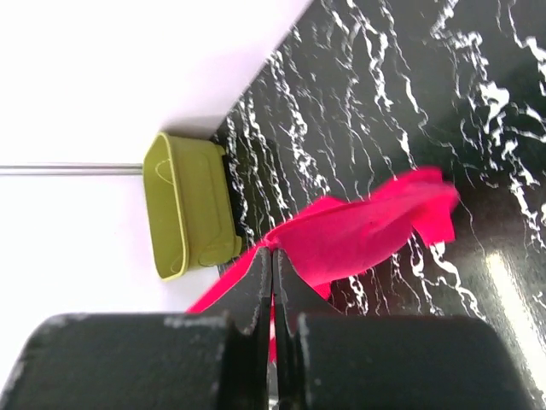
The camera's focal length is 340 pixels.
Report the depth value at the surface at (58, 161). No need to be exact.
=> I'd estimate 36 inches.
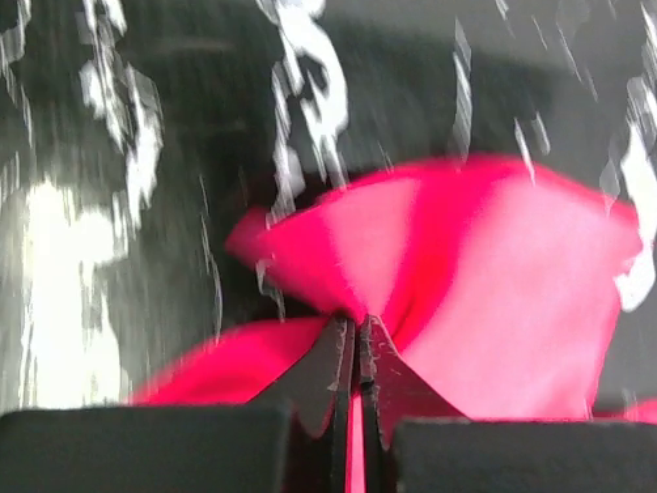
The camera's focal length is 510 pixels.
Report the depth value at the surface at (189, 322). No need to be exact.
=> I'd estimate 6 inches.
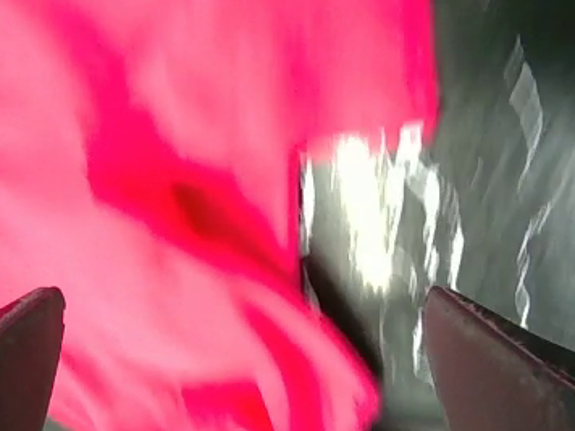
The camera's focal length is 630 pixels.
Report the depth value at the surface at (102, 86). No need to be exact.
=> I'd estimate 12 inches.
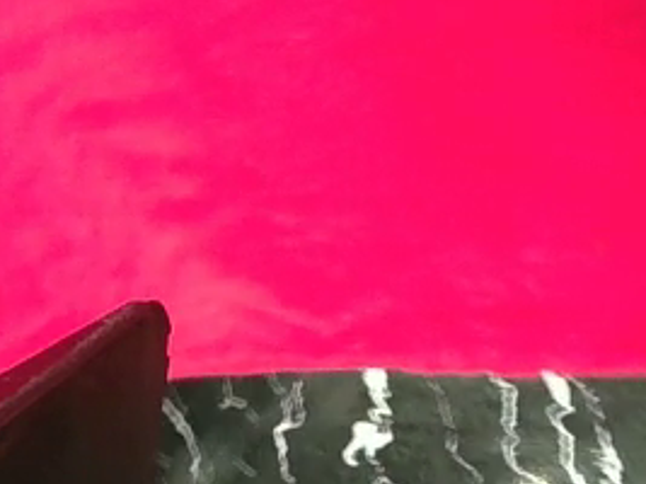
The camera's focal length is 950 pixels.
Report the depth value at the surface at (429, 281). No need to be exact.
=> I'd estimate 9 inches.
